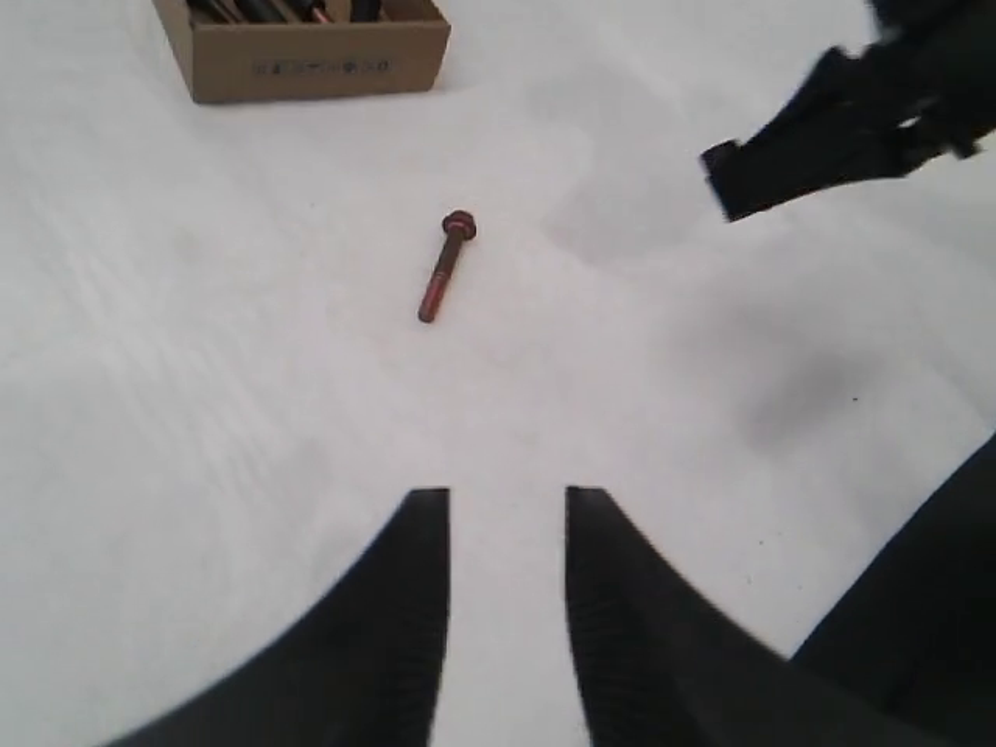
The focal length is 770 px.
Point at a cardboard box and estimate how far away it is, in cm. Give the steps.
Location: (302, 63)
Edge pixels: (173, 52), (444, 52)
Size in the image = 444 - 173 = 271 px
Physical size ≈ 15.3 cm
Depth = focal length * physical size / size in the image = 770 * 15.3 / 271 = 43.5 cm
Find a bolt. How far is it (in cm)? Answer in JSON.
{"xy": [444, 268], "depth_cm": 41.3}
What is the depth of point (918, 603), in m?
0.41
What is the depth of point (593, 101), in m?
0.55
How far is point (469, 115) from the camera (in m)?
0.50
